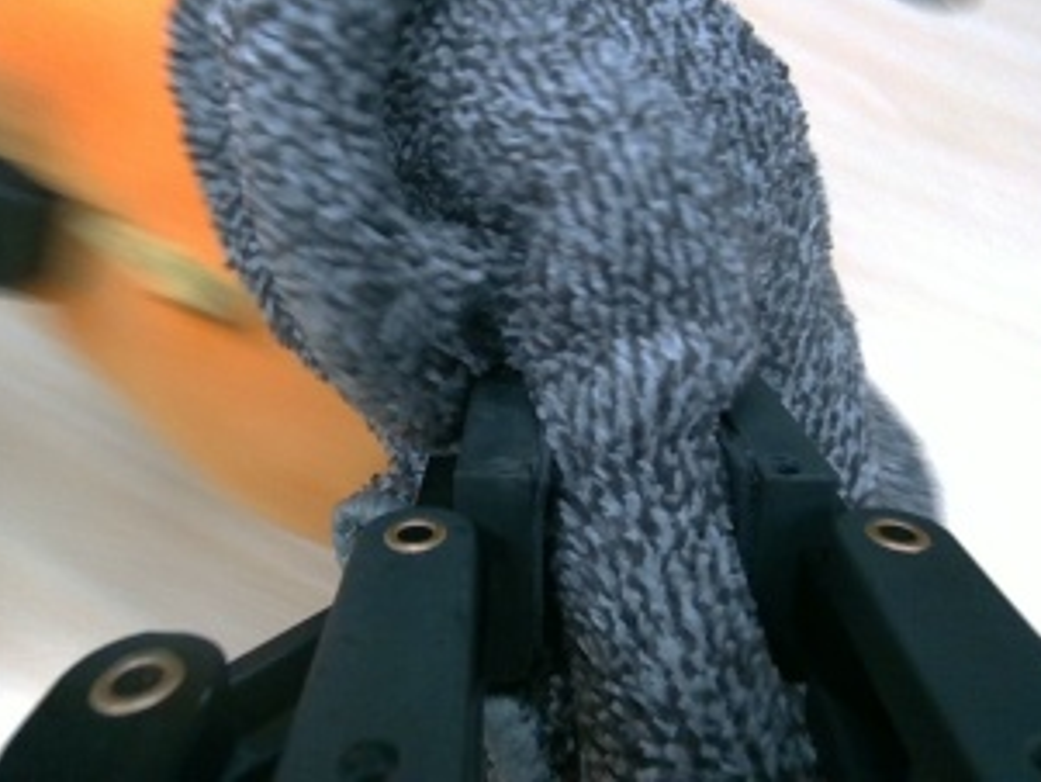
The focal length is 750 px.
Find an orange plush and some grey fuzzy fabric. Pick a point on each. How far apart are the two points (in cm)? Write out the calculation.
Orange plush: at (43, 22), depth ≈ 10.0 cm
Grey fuzzy fabric: at (499, 129), depth ≈ 7.8 cm
Difference in the image plane ≈ 6.6 cm
Depth difference = 10.0 - 7.8 = 2.2 cm
Distance = √(difference in the image plane² + depth difference²) = √(6.6² + 2.2²) = 7.0 cm
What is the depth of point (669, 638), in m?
0.07
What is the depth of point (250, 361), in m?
0.10
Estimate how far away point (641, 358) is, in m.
0.08
